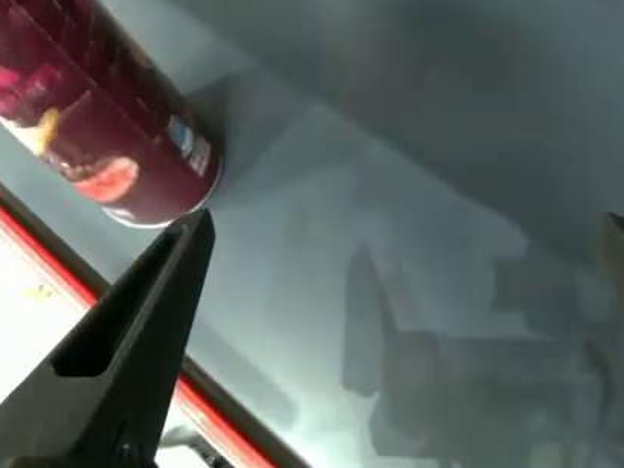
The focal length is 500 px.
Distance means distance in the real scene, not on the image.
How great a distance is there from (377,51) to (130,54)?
0.138 m

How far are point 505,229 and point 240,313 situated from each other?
13.3 cm

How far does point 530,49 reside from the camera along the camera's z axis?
0.858ft

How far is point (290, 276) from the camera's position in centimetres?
24.4

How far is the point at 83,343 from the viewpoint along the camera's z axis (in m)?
0.087

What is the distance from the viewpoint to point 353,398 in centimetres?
21.7

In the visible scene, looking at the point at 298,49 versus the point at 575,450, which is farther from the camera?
the point at 298,49

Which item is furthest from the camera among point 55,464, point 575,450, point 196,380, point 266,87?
point 266,87

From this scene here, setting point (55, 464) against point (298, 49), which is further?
point (298, 49)

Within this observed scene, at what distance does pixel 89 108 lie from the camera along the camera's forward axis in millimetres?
188

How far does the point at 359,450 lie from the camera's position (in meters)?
0.208

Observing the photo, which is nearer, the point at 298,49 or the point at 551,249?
the point at 551,249

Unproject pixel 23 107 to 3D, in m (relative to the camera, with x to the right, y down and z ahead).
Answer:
(-0.094, -0.042, 0.176)

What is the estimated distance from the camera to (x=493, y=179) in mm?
240

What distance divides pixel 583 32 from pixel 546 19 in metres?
0.022

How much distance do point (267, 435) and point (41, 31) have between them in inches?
6.76

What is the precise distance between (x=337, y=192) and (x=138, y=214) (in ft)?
0.319

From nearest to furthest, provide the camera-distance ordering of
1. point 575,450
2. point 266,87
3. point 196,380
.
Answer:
point 575,450 → point 196,380 → point 266,87

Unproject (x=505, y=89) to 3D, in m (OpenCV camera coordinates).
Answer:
(0.104, -0.078, 0.256)

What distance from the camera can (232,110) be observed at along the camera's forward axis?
0.288 meters

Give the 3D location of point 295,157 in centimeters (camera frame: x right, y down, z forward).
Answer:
(-0.8, -4.0, 26.8)

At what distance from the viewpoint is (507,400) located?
0.666 feet

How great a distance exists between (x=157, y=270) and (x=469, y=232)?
0.166m
